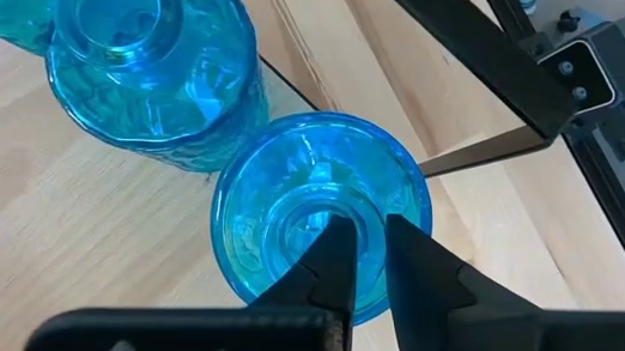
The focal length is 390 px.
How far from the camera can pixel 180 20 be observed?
10.7 cm

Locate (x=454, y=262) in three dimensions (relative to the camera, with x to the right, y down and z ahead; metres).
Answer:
(0.028, 0.017, 0.074)

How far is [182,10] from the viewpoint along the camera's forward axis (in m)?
0.108

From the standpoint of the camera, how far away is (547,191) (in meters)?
0.257

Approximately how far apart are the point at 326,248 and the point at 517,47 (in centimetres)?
5.6

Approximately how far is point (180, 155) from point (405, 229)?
8.9 centimetres

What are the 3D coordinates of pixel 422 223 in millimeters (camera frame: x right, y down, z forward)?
(33, 14, 115)

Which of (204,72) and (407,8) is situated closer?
(407,8)

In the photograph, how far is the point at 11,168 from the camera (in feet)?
0.642

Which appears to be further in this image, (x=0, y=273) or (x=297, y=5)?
(x=297, y=5)

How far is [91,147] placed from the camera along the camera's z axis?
199mm

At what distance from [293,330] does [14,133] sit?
219mm

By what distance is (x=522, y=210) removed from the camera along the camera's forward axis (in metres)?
0.255

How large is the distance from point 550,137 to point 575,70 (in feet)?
0.654

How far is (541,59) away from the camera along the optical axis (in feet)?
0.802

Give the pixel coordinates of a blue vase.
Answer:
(262, 216)

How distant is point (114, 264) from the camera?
0.195m

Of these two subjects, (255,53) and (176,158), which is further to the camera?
(176,158)
